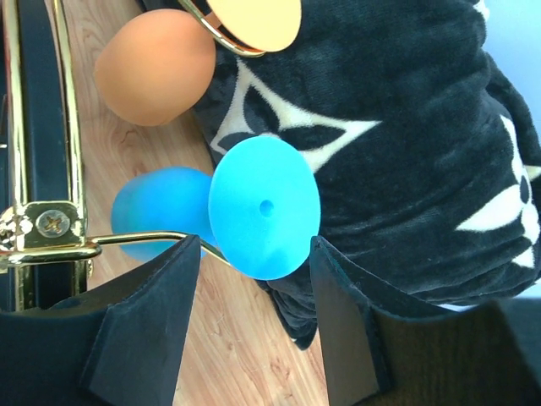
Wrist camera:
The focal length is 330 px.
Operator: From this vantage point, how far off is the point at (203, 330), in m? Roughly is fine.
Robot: about 0.45 meters
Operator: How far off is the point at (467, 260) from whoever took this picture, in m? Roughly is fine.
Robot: about 0.32 meters
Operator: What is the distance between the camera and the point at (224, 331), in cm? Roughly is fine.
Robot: about 47 centimeters
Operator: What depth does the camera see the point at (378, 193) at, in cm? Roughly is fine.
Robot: about 29 centimeters
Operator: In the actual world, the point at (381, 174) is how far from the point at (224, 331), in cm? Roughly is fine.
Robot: about 33 centimeters
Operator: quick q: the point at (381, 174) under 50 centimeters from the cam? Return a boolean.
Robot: true
